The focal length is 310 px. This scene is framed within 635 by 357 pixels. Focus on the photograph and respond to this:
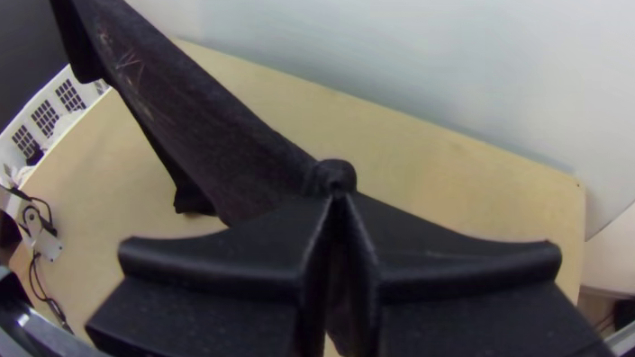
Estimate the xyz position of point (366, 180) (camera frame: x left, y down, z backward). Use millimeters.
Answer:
(-85, 4, -543)

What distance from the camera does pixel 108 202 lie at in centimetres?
54.3

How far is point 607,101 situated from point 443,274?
2.196 feet

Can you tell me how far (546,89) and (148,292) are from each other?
65.2 centimetres

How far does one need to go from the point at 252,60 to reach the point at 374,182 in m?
0.514

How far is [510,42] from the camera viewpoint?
17.04 inches

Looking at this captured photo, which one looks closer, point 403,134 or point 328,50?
point 403,134

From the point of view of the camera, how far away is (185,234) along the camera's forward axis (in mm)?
505

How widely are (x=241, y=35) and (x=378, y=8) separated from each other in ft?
1.328

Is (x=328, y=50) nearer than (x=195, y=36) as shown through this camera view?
Yes

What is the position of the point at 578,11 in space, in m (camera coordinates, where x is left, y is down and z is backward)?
(-0.429, -0.250, -0.313)

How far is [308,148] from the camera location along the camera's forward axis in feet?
1.931

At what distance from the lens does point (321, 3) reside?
0.563 meters

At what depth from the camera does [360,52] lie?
2.034 feet

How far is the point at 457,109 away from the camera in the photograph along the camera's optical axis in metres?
0.612

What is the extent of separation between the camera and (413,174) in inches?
21.32

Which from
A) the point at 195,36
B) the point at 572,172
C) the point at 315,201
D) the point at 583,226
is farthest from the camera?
the point at 195,36

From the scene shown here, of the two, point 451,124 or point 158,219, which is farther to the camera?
point 451,124

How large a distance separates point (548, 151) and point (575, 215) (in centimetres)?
18.7

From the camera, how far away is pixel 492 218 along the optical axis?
1.561 feet

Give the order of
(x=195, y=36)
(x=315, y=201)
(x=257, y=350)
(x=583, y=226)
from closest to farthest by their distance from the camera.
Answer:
(x=257, y=350)
(x=315, y=201)
(x=583, y=226)
(x=195, y=36)

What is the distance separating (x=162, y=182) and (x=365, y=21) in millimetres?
519

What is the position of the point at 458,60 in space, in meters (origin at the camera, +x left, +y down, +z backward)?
(-0.271, -0.220, -0.520)
